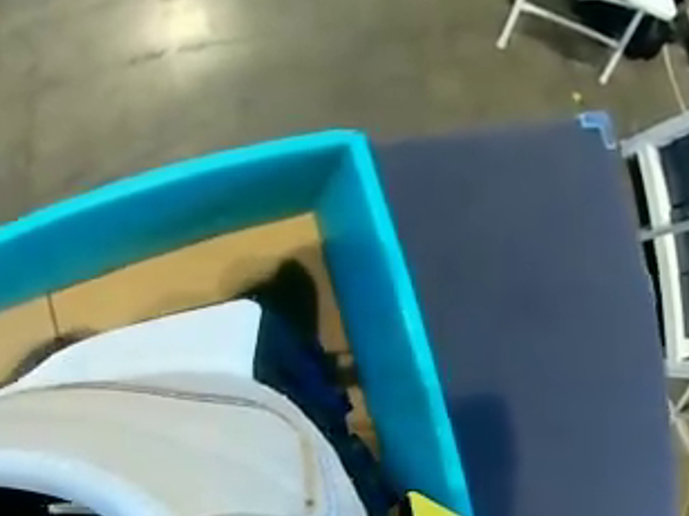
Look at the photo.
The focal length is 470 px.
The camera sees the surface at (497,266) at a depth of 0.382 meters.
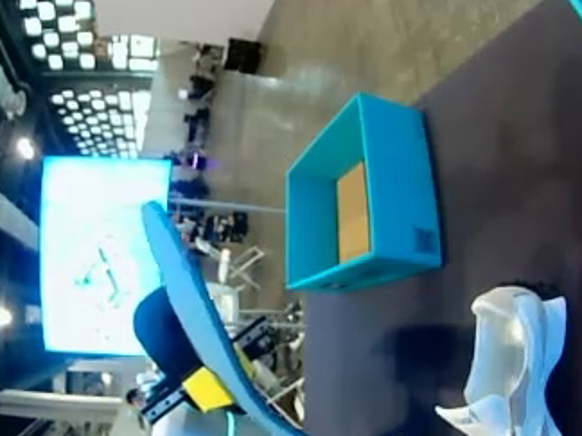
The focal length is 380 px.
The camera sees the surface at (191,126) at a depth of 7.068 meters.
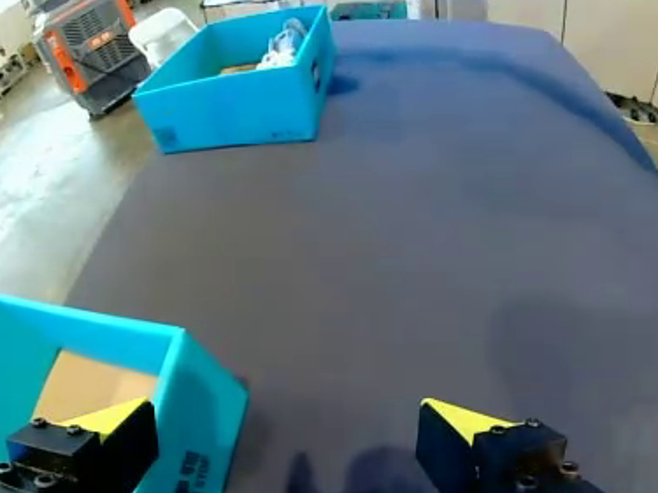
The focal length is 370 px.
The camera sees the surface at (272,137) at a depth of 0.597 meters.
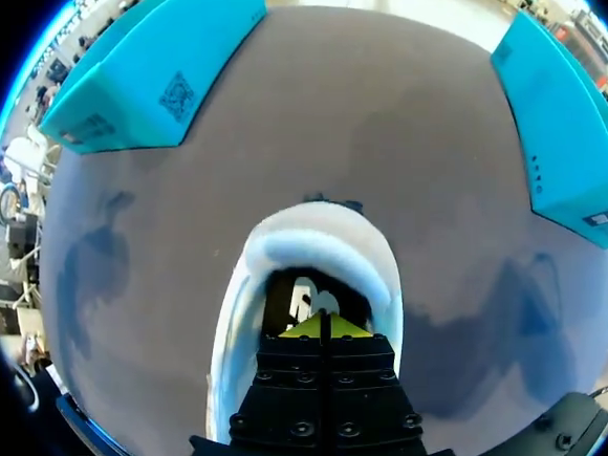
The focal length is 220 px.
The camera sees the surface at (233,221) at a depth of 0.184 meters.
